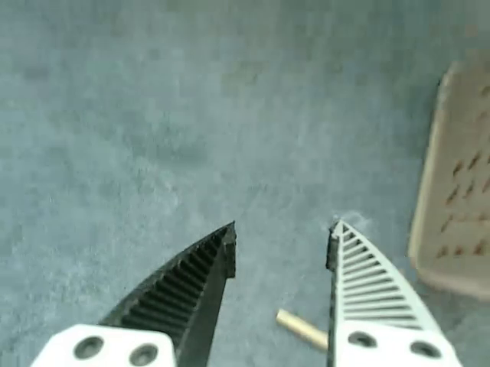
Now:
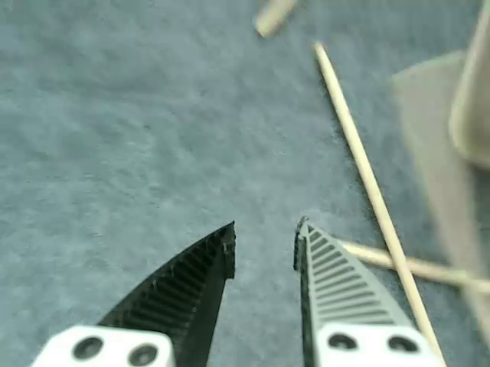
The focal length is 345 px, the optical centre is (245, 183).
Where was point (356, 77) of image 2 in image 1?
[338, 190]
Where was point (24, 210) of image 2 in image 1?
[41, 223]
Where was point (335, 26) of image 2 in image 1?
[331, 150]
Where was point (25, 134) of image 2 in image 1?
[67, 162]
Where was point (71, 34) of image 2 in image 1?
[133, 99]
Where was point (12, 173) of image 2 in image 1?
[42, 190]
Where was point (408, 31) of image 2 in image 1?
[380, 169]
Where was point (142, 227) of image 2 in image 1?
[139, 263]
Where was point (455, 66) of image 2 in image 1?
[410, 202]
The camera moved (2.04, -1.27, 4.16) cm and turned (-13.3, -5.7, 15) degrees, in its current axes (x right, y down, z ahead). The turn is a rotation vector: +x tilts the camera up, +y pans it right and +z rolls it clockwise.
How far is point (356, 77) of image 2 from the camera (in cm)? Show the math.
In image 1: (338, 190)
Lens distortion: small
Without the rotation = (338, 190) rotated by (13.3, 5.7, -15) degrees = (367, 78)
Shift in x = 367 - 356 = 11 px
Pixels from centre = 367 - 245 = 122 px
Depth = (focal length × move right - pixels from centre × move ahead) / shift = (345 × 2.04 - 122 × 4.16) / 11 = (703.8 - 507.52) / 11 = 196.28 / 11 = 17.8 cm
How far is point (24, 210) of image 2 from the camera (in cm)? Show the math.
In image 1: (41, 223)
Lens distortion: small
Without the rotation = (41, 223) rotated by (13.3, 5.7, -15) degrees = (93, 187)
Shift in x = 93 - 24 = 69 px
Pixels from centre = 93 - 245 = -152 px
Depth = (focal length × move right - pixels from centre × move ahead) / shift = (345 × 2.04 - (-152) × 4.16) / 69 = (703.8 - (-632.32)) / 69 = 1336.12 / 69 = 19.4 cm
